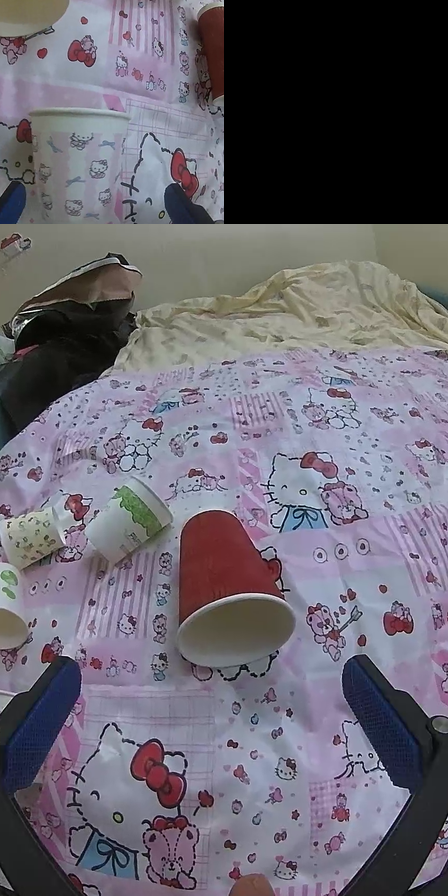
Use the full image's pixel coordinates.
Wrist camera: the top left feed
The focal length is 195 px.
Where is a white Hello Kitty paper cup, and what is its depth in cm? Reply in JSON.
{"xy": [79, 169], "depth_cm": 10.2}
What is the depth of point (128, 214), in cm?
16.6
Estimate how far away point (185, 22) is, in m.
0.21
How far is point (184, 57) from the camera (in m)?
0.20
